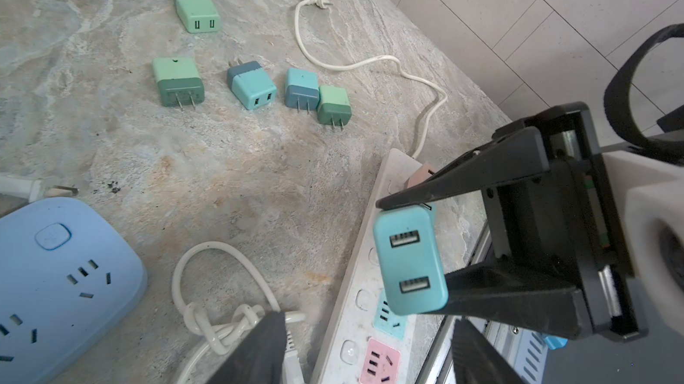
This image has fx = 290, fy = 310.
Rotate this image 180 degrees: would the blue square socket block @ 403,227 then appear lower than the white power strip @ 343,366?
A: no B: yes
B: yes
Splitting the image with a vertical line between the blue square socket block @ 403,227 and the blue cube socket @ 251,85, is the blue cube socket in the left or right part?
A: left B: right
A: left
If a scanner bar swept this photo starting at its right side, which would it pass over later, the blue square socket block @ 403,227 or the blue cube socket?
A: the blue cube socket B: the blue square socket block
A: the blue cube socket
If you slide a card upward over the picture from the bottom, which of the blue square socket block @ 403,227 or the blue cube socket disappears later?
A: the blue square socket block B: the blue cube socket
B: the blue cube socket
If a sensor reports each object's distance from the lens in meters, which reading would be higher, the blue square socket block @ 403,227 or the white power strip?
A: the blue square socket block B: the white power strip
B: the white power strip
